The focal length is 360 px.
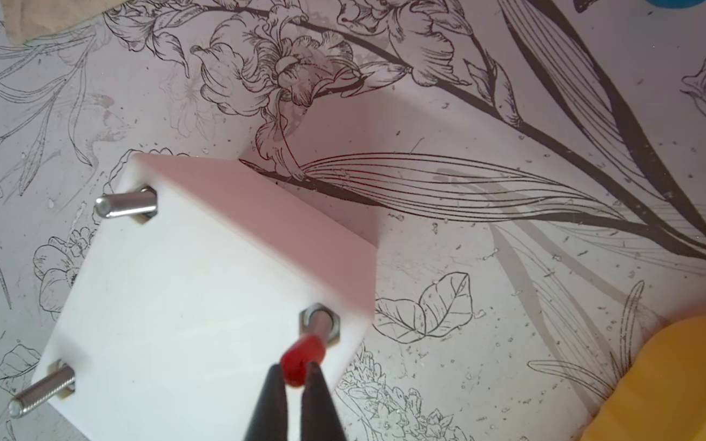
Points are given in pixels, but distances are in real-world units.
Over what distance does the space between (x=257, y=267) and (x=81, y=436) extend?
26.8 cm

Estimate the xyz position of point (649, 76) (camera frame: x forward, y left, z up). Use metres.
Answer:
(0.217, -0.154, 0.073)

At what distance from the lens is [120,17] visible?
0.228 metres

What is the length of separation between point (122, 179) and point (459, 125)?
0.183m

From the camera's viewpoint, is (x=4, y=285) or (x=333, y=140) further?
(x=4, y=285)

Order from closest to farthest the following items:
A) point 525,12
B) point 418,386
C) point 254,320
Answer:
1. point 254,320
2. point 525,12
3. point 418,386

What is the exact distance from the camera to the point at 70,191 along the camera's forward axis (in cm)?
24.7

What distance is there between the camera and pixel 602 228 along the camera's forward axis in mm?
227

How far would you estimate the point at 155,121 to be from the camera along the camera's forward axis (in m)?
0.236

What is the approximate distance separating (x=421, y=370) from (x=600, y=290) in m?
0.106

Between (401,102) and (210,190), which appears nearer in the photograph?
(210,190)

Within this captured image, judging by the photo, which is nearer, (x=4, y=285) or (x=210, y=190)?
(x=210, y=190)

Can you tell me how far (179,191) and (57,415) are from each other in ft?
0.884

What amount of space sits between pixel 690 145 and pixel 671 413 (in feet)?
0.405

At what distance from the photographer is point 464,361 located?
9.47 inches

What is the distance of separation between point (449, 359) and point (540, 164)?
118 millimetres

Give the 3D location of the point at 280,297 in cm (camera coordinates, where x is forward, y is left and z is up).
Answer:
(12.8, 2.6, -2.5)

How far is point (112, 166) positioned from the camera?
24.2 centimetres

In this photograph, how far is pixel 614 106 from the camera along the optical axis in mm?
220

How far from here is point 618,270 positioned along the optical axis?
9.03 inches

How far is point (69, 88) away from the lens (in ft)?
0.778

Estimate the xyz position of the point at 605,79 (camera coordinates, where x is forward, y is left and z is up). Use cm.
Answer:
(21.8, -13.4, 7.3)

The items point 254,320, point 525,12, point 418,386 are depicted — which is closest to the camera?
point 254,320
